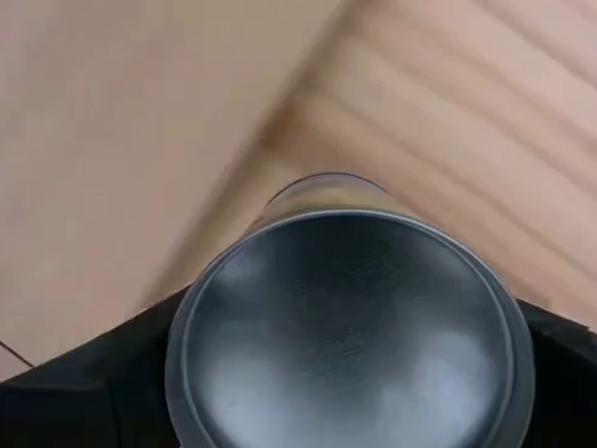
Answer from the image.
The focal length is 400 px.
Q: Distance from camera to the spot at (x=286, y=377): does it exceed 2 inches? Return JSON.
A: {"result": true}
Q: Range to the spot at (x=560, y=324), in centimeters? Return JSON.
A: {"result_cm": 8}
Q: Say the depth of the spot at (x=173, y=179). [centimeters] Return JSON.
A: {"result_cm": 21}
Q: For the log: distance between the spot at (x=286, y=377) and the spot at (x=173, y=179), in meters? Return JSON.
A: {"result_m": 0.15}
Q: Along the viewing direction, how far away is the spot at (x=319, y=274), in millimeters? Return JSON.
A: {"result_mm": 84}
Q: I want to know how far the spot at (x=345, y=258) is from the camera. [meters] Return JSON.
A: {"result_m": 0.08}
